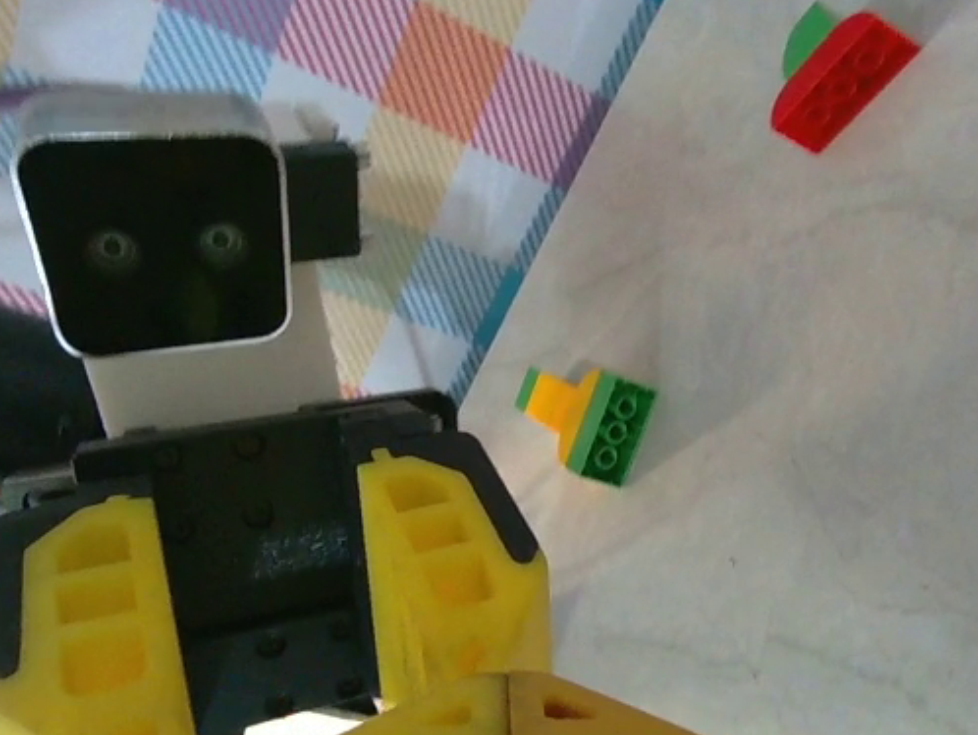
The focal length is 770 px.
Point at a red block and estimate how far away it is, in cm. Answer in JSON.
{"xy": [865, 50], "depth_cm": 35.4}
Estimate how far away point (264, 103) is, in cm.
62.9
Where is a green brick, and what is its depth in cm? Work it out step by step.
Location: (611, 431)
Opposite edges: (594, 478), (630, 382)
Size in pixels = √((630 − 594)² + (478 − 382)²) = 103 px
Actual size ≈ 6.2 cm
Distance from the camera = focal length × actual size / size in pixels = 770 × 6.2 / 103 = 46.3 cm
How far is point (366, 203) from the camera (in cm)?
69.3
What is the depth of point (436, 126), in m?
0.674
